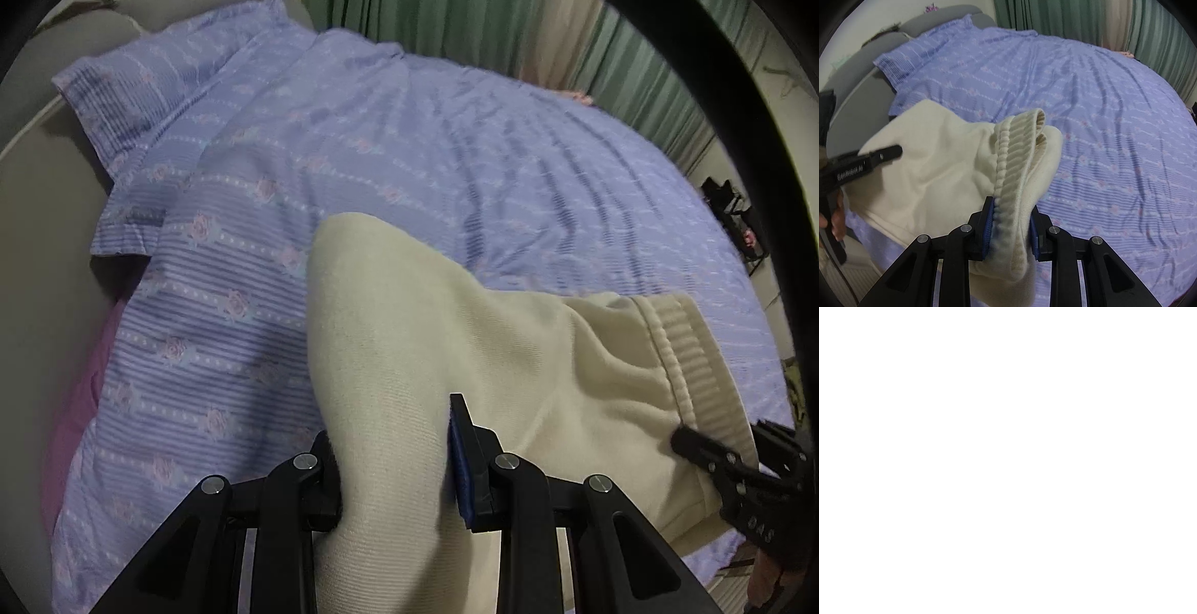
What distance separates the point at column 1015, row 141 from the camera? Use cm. 12.6 cm
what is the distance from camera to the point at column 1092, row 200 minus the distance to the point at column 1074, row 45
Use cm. -48.1 cm
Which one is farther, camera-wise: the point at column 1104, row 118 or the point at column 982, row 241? the point at column 1104, row 118
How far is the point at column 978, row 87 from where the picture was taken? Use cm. 37.7 cm
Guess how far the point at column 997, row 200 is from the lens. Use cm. 10.3 cm
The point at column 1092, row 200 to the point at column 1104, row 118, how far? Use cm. 23.7 cm
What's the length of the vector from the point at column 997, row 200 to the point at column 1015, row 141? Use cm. 5.2 cm
